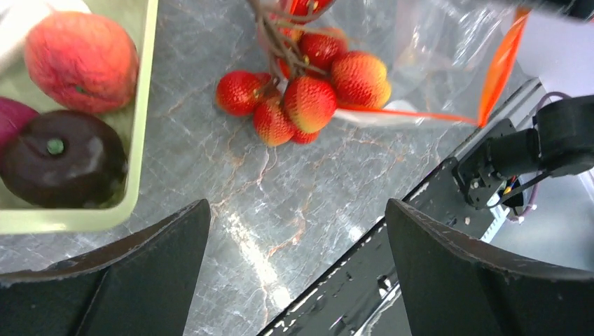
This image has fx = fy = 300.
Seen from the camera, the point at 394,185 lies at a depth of 36.5 centimeters.
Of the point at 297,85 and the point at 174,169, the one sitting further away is the point at 174,169.
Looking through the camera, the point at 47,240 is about 20.3 centimeters away.
